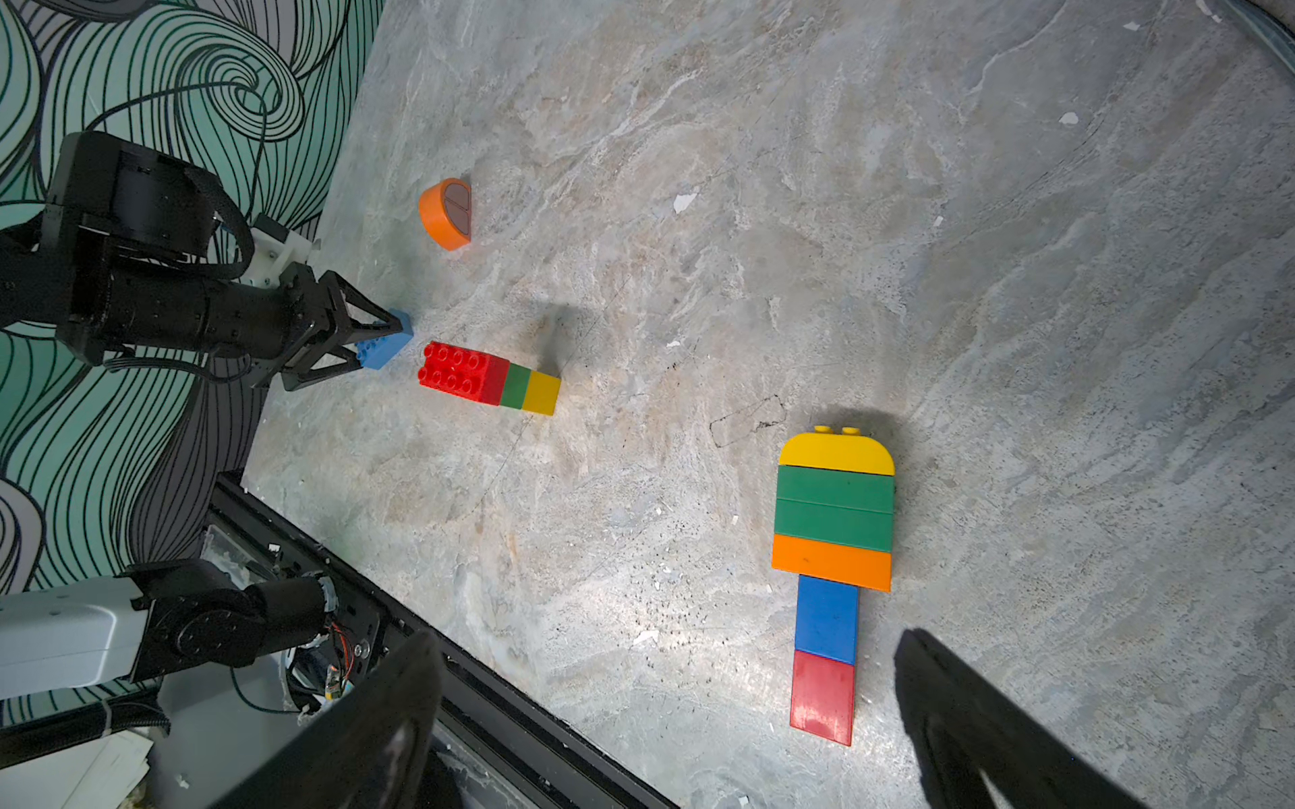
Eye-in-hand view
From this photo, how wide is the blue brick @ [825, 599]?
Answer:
3.2 cm
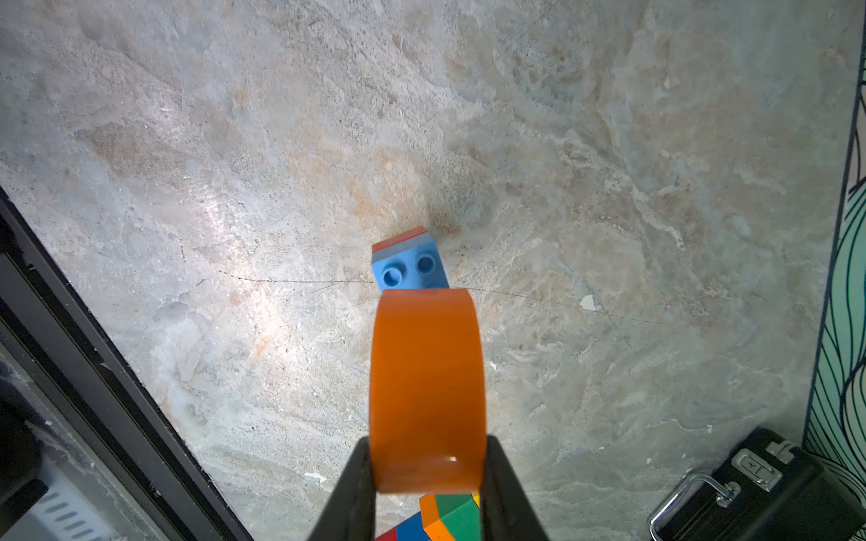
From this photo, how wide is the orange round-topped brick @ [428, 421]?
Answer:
3.0 cm
